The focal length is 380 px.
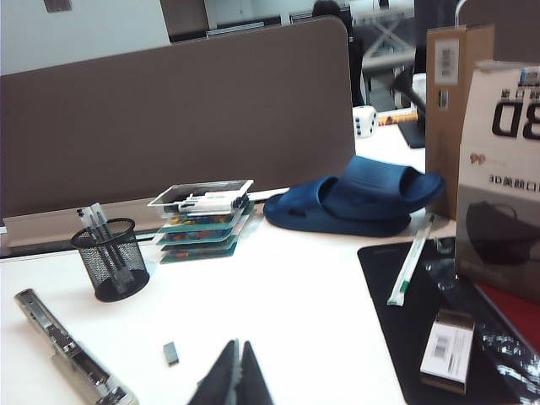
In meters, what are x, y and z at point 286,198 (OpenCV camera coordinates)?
(0.021, -0.005, 0.708)

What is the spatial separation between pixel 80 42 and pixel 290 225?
2.014 m

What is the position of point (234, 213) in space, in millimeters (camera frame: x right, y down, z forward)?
(-74, 22, 698)

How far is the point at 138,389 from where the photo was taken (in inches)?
16.22

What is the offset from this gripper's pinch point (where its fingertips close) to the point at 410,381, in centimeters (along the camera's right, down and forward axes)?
(13.6, 13.3, 26.7)

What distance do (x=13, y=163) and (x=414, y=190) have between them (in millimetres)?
820

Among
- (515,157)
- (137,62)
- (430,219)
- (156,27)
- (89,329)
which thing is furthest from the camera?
(156,27)

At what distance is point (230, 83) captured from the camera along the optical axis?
74.5cm

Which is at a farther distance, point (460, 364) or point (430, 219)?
point (430, 219)

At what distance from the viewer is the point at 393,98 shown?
3644 mm

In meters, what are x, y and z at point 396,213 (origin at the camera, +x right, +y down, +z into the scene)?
(0.188, 0.018, 0.591)

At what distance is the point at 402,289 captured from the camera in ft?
1.557

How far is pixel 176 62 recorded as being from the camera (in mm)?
732

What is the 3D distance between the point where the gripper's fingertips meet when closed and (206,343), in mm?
393

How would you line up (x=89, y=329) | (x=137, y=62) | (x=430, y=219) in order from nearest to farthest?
(x=89, y=329), (x=430, y=219), (x=137, y=62)

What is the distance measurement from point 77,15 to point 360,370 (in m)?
2.366

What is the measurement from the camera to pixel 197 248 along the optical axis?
65.9 cm

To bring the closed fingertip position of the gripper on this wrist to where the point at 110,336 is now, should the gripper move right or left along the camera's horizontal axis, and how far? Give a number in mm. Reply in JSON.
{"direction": "left", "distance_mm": 204}

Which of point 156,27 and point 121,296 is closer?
point 121,296

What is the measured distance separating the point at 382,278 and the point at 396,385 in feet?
0.552

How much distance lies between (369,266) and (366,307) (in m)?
0.086

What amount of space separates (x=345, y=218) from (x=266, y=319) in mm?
231

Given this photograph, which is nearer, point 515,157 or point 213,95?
point 515,157

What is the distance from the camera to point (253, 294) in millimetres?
533

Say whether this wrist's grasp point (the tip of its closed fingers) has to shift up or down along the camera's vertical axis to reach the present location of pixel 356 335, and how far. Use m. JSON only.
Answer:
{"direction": "down", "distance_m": 0.113}

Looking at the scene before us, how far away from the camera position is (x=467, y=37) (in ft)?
1.706

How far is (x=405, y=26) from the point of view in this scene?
359.4cm
